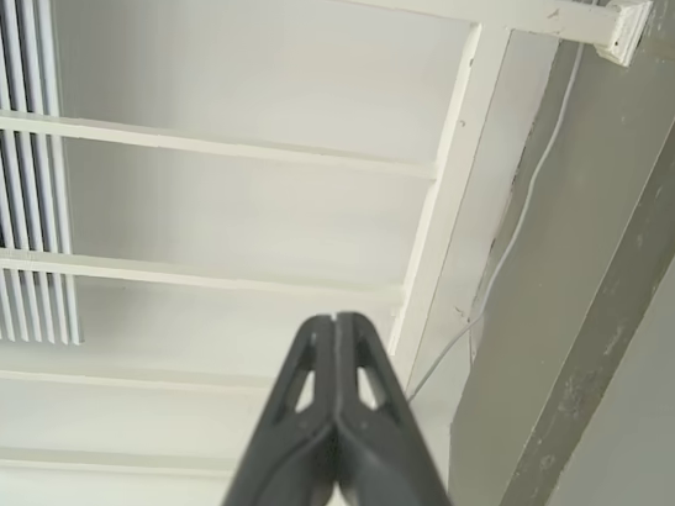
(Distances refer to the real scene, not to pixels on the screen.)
measured distance the point at (172,91) to the point at (489,360) = 26 in
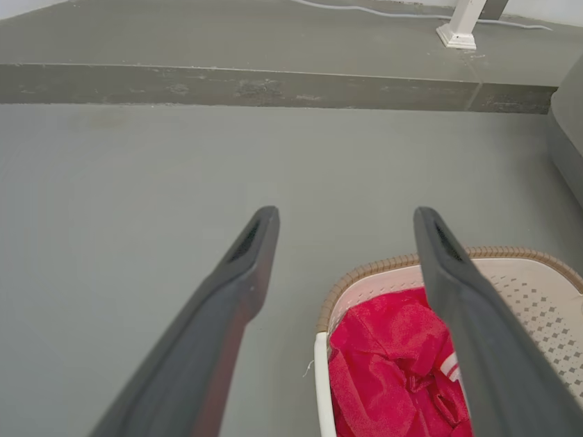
measured distance the basket near (556,301) to the white railing post near (461,20) = 22 in
